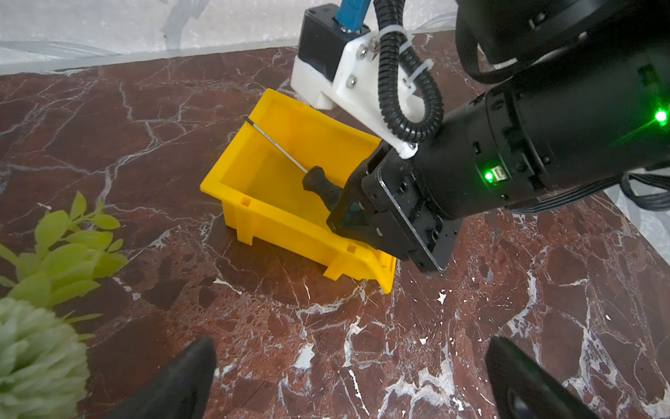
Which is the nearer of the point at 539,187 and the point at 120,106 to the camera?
the point at 539,187

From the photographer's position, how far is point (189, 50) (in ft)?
1.28

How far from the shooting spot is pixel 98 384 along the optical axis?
0.723ft

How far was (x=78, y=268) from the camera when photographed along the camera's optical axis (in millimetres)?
149

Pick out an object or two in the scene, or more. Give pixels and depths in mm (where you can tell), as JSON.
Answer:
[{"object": "pale green plant", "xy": [14, 362]}, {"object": "table", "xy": [79, 117], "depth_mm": 300}]

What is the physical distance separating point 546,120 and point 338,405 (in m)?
0.25

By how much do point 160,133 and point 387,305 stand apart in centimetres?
29.7

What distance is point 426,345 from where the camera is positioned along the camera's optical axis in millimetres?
288

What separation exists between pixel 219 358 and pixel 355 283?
0.440 feet

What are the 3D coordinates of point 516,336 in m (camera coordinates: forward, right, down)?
(0.315, 0.206, 0.133)

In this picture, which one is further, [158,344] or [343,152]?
[343,152]

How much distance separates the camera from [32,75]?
12.08 inches

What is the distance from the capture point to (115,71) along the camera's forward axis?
1.092 ft

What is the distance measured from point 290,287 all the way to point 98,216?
15.7 cm

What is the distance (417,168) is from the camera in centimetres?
15.9

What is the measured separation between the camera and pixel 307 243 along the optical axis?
0.25 metres

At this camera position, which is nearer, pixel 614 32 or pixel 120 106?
pixel 614 32

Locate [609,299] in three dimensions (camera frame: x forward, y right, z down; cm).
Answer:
(37.1, 37.5, 11.4)
